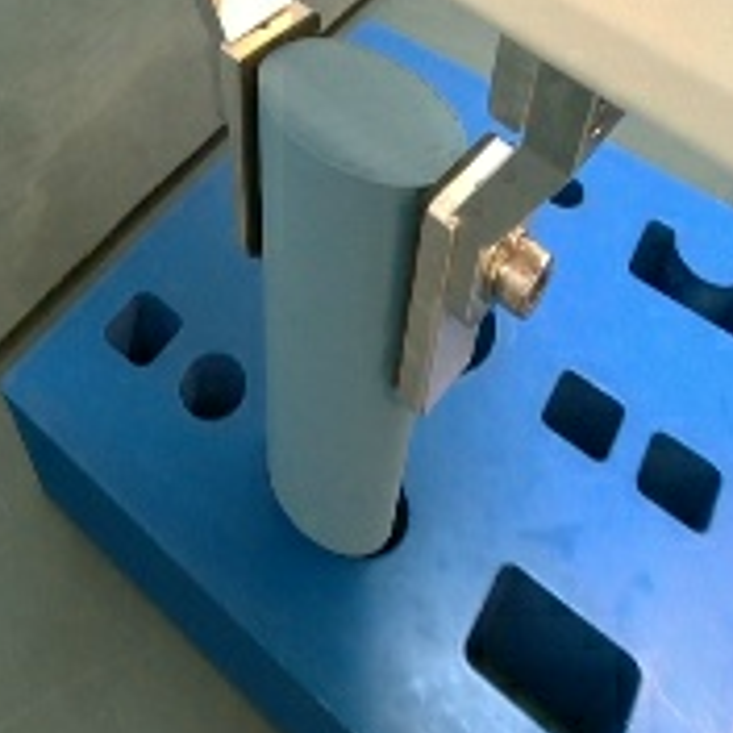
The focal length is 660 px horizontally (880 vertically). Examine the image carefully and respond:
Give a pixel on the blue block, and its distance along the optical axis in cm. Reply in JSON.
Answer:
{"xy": [243, 593], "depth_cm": 18.2}

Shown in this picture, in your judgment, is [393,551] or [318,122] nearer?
[318,122]

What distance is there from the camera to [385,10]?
1.469ft

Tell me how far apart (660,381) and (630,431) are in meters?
0.022

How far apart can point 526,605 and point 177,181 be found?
0.241 meters

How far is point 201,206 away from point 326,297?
14.7 centimetres

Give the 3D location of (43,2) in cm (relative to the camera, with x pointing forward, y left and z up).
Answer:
(29.3, 14.8, 12.6)

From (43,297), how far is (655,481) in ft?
0.843

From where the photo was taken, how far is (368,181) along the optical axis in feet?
0.385

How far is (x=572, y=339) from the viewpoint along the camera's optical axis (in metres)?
0.242

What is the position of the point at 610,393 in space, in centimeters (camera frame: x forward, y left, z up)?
(23.1, -8.3, -0.7)

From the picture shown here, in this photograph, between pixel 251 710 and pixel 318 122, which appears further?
pixel 251 710

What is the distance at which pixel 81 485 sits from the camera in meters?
0.206

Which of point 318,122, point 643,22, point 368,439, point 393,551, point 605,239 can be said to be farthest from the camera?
point 605,239

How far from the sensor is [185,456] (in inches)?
7.96

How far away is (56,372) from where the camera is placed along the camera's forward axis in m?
0.214

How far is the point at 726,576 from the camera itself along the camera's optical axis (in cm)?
19.9

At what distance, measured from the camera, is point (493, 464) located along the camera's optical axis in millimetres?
212
